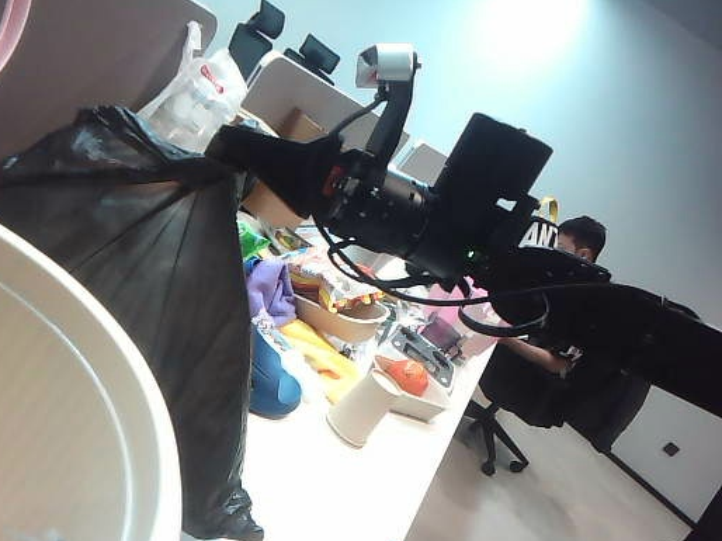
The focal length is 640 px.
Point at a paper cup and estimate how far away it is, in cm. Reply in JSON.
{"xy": [361, 409], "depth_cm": 90.5}
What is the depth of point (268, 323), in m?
0.998
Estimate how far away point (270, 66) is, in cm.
117.6
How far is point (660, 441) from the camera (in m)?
4.167
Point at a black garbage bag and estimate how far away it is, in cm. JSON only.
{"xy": [134, 212], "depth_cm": 46.4}
